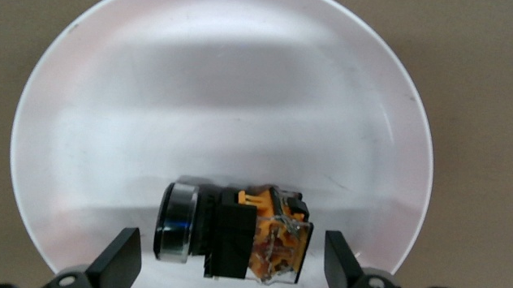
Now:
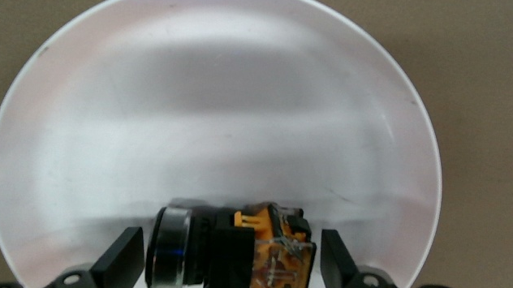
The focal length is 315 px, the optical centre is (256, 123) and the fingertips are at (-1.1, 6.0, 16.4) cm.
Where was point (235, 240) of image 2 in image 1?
[238, 216]
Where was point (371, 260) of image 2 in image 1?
[362, 247]
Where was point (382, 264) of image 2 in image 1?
[372, 251]
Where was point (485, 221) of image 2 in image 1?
[469, 216]
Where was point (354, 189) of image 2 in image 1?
[350, 178]
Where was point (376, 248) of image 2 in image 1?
[367, 236]
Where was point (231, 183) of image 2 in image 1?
[236, 166]
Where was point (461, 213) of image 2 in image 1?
[448, 208]
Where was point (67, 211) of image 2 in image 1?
[81, 181]
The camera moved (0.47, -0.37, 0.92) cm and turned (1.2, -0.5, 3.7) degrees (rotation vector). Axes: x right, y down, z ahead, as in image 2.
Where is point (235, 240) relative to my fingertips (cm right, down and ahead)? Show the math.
In image 1: (238, 216)
Lens distortion: small
Without the rotation = (238, 216) rotated by (-1.2, 0.5, -3.7) degrees = (247, 224)
Disparity in y = 224 − 240 = -16 px
Pixels from centre = 224 − 123 = 101 px
Depth = (focal length × move down − pixels from centre × move ahead) ÷ disparity = (315 × (-0.37) − 101 × 0.92) ÷ (-16) = (-116.55 − 92.92) ÷ (-16) = -209.47 ÷ (-16) = 13.1 cm
Right of the camera = (x − centre x) × depth ÷ focal length = (235 − 256) × 13.1 ÷ 315 = -0.9 cm
Down from the camera = (y − centre y) × depth ÷ focal length = (240 − 123) × 13.1 ÷ 315 = 4.9 cm
From the fingertips = (right, down, depth) − fingertips = (-0.9, 4.9, 13.1) − (-1.1, 6.0, 16.4) = (0.2, -1.1, -3.3) cm
Between the fingers? maybe
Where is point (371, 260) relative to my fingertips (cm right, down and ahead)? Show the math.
In image 1: (362, 247)
Lens distortion: small, but the parallax is too slight for a reliable depth
Depth ≈ 15.1 cm
Right of the camera = (x − centre x) × depth ÷ focal length = (371 − 256) × 15.1 ÷ 315 = 5.5 cm
Down from the camera = (y − centre y) × depth ÷ focal length = (260 − 123) × 15.1 ÷ 315 = 6.6 cm
From the fingertips = (right, down, depth) − fingertips = (5.5, 6.6, 15.1) − (-1.1, 6.0, 16.4) = (6.6, 0.6, -1.3) cm
Between the fingers? no
